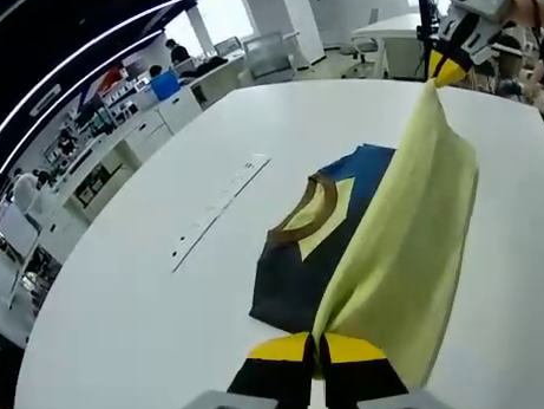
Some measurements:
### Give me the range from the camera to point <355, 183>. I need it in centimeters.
~35.8cm

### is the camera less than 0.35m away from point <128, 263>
no

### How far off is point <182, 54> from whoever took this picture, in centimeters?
~371.8cm

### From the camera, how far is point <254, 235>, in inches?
~14.5in

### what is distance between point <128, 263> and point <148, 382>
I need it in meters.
~0.274m

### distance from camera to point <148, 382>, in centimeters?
~25.5cm

